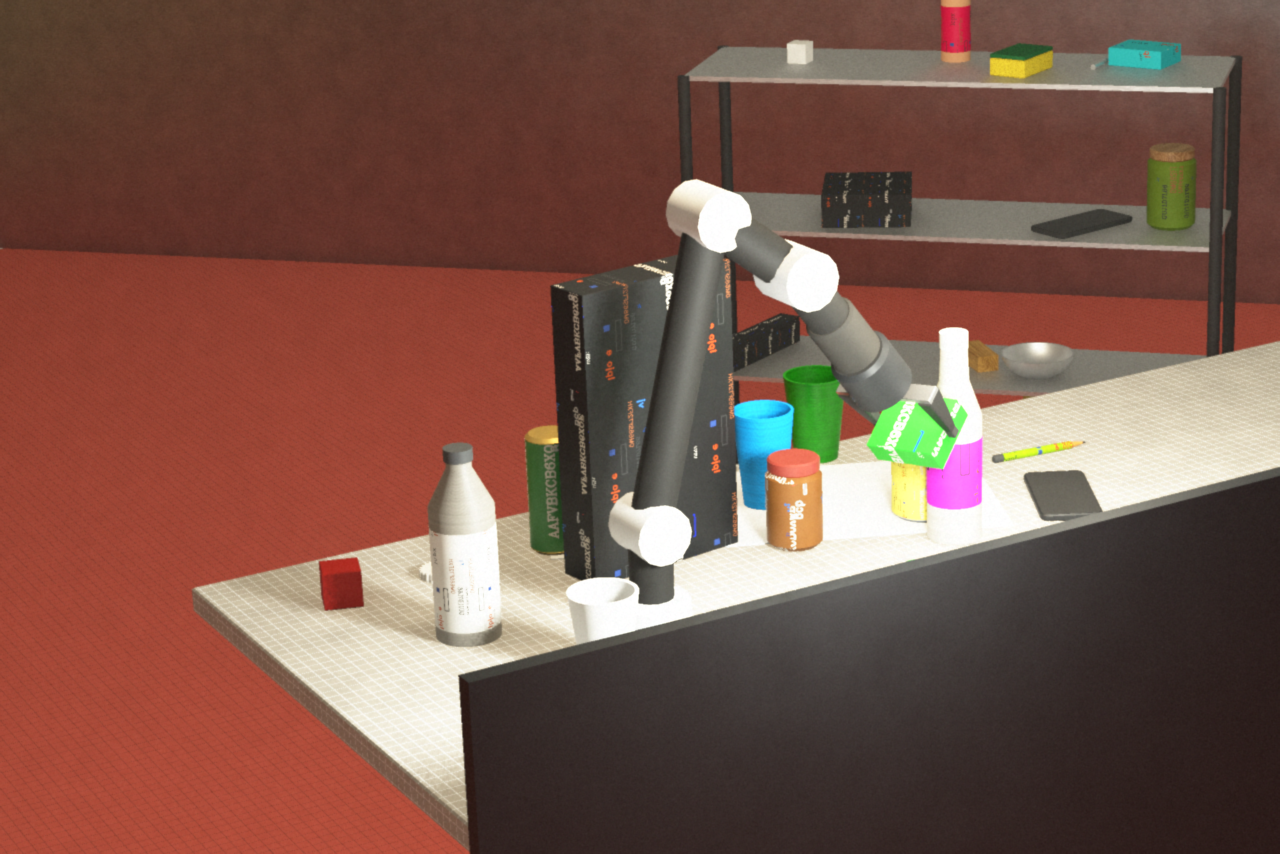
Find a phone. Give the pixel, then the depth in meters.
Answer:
(1061, 494), 3.198 meters

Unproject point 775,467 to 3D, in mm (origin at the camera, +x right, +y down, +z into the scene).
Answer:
(145, 43, 3056)

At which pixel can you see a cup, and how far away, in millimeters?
[758,442], 3174 millimeters

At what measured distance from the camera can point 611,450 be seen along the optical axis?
2.973 metres

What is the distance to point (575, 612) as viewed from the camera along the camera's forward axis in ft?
9.078

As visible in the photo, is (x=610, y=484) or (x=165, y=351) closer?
(x=610, y=484)

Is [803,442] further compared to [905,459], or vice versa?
[803,442]

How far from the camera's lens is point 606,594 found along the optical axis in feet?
9.236

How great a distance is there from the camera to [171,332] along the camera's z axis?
6590mm

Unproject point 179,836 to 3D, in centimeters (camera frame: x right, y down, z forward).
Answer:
(-66.7, 59.3, 412.8)

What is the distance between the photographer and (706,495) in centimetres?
306.9

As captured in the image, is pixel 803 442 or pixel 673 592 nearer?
pixel 673 592

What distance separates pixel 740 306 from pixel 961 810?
12.946ft

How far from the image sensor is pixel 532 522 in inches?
121.86

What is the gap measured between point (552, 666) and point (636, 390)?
59.0cm

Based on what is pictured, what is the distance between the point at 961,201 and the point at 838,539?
5.006 ft

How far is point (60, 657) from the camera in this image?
188.17 inches

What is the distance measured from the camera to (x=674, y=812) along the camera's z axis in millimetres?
2547

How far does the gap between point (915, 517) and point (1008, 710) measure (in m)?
0.468
